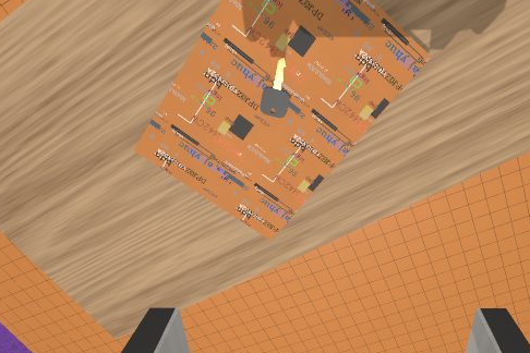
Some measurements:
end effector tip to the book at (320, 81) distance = 24.0 cm
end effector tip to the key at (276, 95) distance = 24.0 cm
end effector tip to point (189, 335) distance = 39.4 cm
